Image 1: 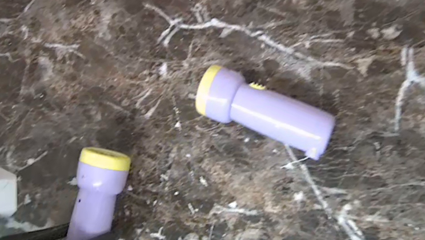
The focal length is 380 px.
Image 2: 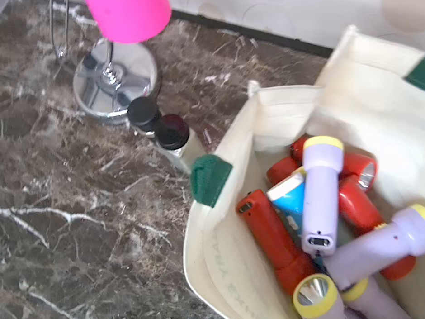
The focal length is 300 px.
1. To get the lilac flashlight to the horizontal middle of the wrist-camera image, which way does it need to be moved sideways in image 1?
left
